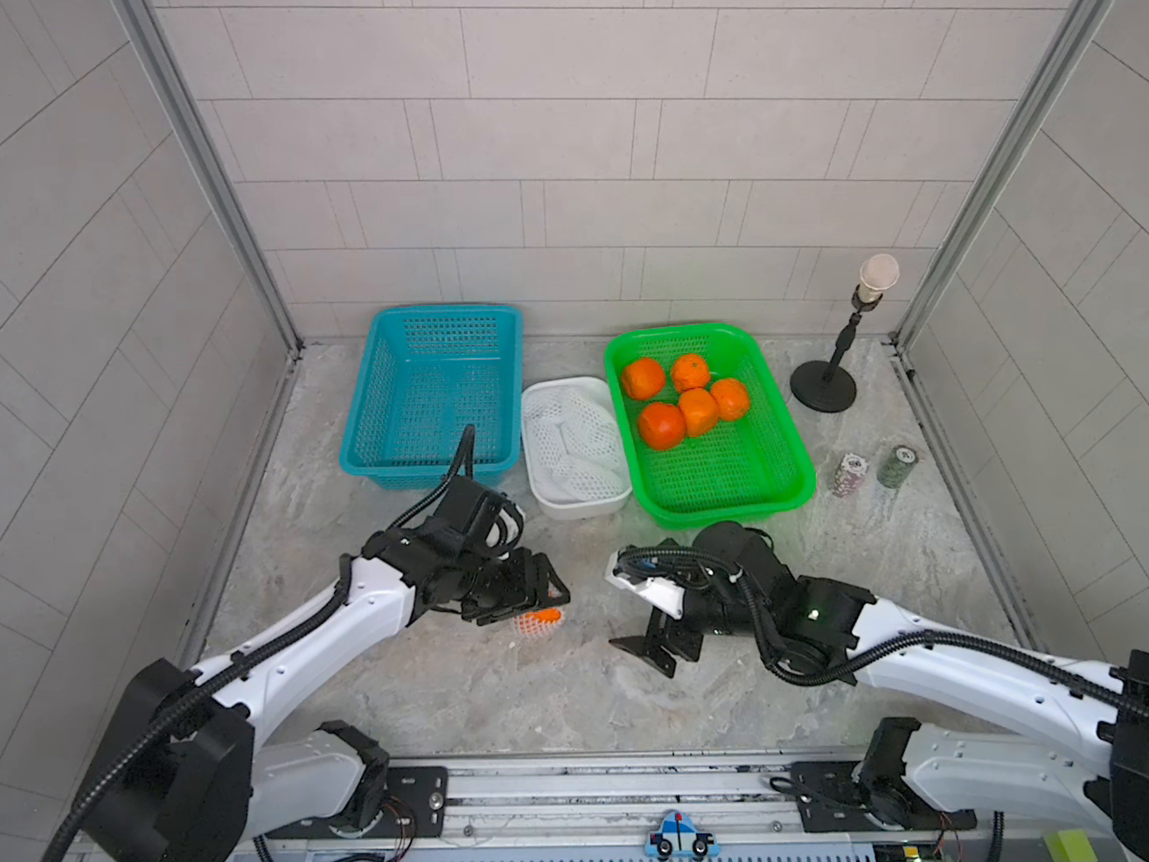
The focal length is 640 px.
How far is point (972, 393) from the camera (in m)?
1.065
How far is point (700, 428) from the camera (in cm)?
104.8
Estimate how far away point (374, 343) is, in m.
1.081
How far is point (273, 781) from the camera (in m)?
0.511
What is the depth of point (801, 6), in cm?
82.7
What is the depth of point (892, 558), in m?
0.945
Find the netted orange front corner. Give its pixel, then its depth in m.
(731, 399), 1.057 m
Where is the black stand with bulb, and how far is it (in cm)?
(826, 387), 114.0 cm
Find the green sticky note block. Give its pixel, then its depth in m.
(1066, 848), 0.688 m
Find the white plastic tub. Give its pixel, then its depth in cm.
(576, 446), 102.3 cm
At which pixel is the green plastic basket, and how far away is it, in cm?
(710, 435), 107.8 cm
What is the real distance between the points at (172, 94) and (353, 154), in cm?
23.8
